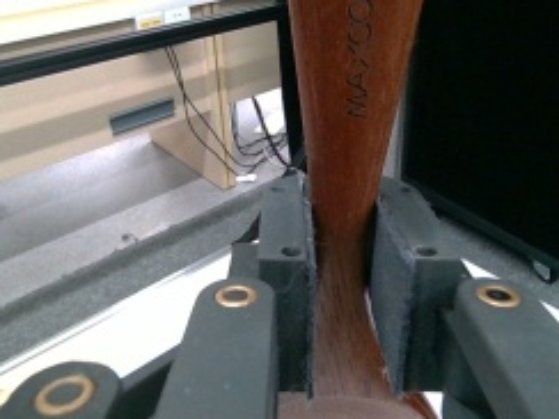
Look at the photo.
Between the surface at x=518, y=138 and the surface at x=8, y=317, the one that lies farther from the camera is the surface at x=8, y=317.
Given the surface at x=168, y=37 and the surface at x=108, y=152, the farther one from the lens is the surface at x=108, y=152.
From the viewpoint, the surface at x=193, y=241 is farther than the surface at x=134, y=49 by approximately 0.495 m.
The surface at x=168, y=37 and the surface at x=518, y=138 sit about 0.797 m from each other.
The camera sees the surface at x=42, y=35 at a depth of 1.162 m.
